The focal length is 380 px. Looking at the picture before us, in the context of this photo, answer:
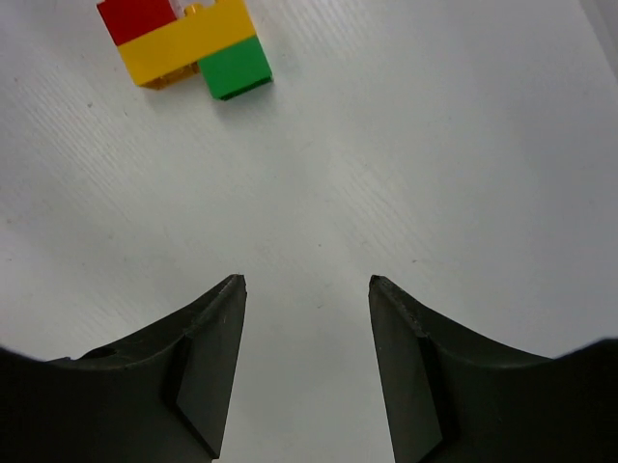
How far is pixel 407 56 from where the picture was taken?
0.692 feet

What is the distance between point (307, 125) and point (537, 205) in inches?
6.07

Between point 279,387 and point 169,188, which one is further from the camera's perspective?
point 279,387

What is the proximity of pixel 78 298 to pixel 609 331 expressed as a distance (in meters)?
0.366

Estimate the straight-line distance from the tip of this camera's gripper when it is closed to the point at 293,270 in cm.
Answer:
9.5

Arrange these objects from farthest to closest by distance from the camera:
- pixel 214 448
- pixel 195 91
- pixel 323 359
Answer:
pixel 323 359 > pixel 195 91 > pixel 214 448

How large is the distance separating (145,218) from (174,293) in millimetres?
52

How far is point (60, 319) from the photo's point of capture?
245 mm

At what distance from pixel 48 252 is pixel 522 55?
0.304 metres

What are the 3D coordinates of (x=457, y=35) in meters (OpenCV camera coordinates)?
(0.084, -0.108, 0.209)

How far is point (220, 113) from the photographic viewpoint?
215 millimetres

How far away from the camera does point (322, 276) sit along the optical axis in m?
0.246

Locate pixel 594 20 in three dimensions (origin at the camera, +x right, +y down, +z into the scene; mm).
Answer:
(161, -117, 210)

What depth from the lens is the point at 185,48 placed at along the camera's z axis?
0.584 feet

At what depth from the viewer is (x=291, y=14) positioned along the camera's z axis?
20.2 cm

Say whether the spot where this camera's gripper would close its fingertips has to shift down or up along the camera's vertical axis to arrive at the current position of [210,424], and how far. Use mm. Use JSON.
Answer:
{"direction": "down", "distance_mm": 30}

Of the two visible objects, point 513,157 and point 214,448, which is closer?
point 214,448

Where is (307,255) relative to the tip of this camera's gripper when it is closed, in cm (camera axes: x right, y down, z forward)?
(0.1, -0.5, 9.2)

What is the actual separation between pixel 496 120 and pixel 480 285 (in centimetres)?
10.6

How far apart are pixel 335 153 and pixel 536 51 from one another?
12.7 centimetres

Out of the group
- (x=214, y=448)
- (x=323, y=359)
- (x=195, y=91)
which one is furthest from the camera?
(x=323, y=359)

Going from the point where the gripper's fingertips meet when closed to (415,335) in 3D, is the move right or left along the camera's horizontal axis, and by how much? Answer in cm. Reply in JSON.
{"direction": "right", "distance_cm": 2.5}

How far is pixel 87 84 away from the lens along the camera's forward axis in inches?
8.14

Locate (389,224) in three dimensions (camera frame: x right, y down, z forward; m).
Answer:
(0.052, -0.004, 0.238)

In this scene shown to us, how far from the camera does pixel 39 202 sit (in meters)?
0.223

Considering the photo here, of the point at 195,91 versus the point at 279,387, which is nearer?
the point at 195,91

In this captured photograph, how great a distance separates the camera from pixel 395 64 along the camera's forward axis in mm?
212
